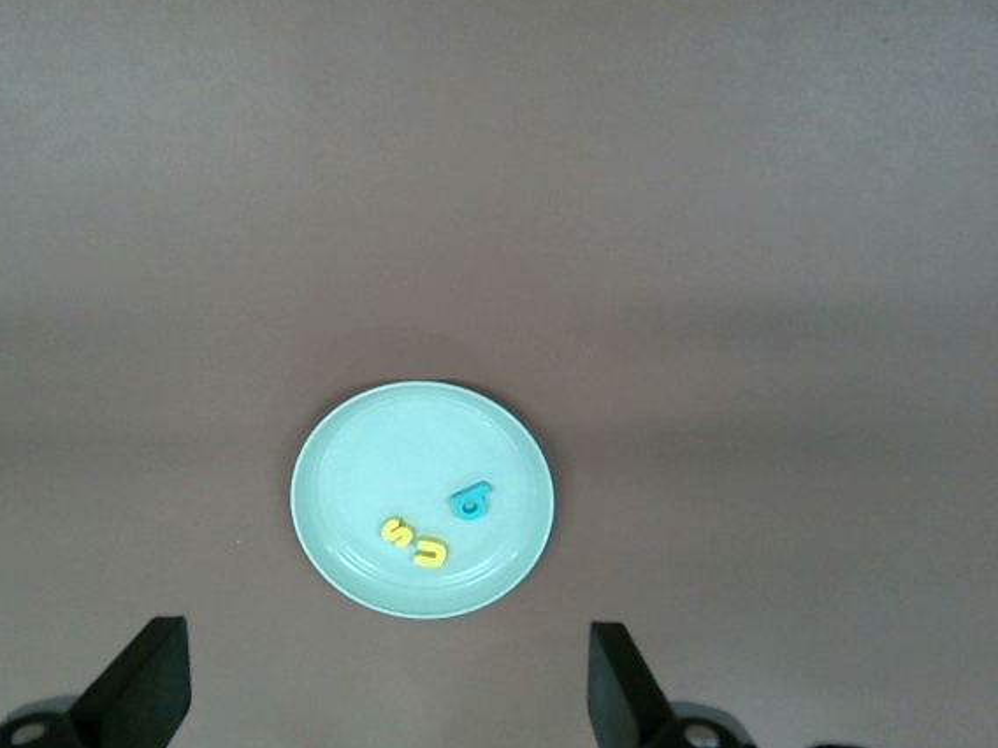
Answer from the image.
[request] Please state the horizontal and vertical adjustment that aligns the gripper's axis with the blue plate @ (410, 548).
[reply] Left by 0.4 inches, down by 4.4 inches
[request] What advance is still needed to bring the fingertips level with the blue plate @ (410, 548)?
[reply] Approx. 14.5 inches
